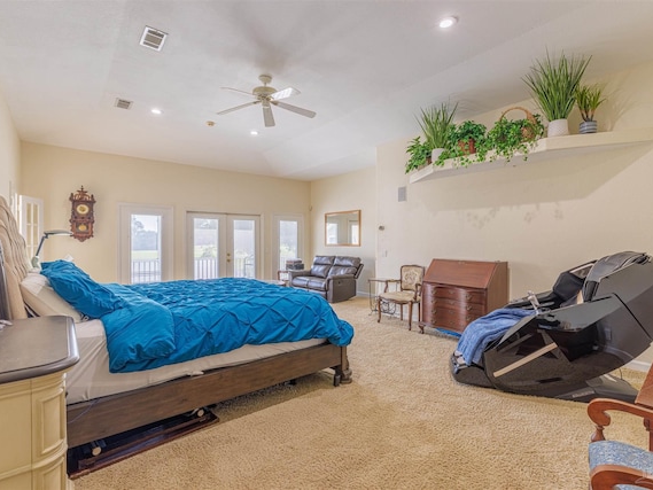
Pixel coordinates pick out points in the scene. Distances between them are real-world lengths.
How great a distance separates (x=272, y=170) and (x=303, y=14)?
521 cm

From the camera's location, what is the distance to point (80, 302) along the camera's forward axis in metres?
2.18

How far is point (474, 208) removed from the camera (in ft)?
15.2

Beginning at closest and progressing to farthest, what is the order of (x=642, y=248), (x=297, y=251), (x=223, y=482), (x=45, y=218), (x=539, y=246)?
(x=223, y=482), (x=642, y=248), (x=539, y=246), (x=45, y=218), (x=297, y=251)

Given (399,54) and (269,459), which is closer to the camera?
(269,459)

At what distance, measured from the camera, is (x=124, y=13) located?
9.37 ft

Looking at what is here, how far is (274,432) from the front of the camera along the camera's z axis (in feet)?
7.40

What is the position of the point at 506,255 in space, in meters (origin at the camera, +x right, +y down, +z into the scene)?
(2.35, 0.14, 4.30)

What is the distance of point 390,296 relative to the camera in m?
4.97

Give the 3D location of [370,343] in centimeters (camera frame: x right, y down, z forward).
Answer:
(55, 124, 417)

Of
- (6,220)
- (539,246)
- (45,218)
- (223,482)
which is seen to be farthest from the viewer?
(45,218)

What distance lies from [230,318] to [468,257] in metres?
3.57

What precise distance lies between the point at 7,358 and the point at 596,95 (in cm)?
477

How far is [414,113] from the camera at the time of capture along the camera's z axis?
4704mm

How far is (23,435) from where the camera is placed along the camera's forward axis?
0.95m

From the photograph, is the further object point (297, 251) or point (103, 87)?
point (297, 251)

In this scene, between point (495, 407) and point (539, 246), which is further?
point (539, 246)

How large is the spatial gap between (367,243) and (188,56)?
515 cm

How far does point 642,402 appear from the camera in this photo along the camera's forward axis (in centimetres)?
135

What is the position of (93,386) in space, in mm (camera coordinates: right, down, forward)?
(-1365, 828, 1957)

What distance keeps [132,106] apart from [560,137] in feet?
17.9

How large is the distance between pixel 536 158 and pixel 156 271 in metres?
6.73

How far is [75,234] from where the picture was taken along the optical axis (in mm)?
5838
